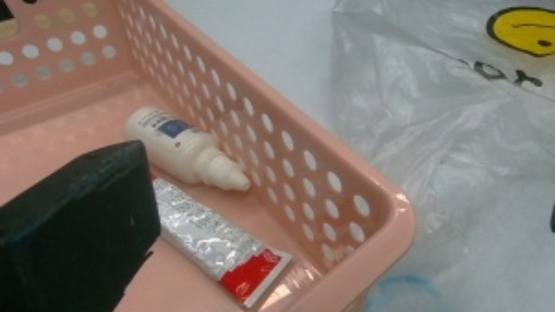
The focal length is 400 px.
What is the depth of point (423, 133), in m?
0.277
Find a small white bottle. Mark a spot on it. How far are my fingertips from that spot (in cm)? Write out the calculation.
Where the fingertips would meet: at (353, 162), depth ≈ 10.8 cm
Small white bottle: at (185, 154), depth ≈ 22.0 cm
Forward = object depth - fingertip depth = 22.0 - 10.8 = 11.2 cm
Right of the fingertips ≈ -8.8 cm
Down from the fingertips ≈ -0.9 cm
Straight-line distance = sqrt(forward^2 + right^2 + down^2) = sqrt(11.2^2 + (-8.8)^2 + (-0.9)^2) = 14.3 cm
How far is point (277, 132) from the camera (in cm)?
17.1
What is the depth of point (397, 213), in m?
0.127
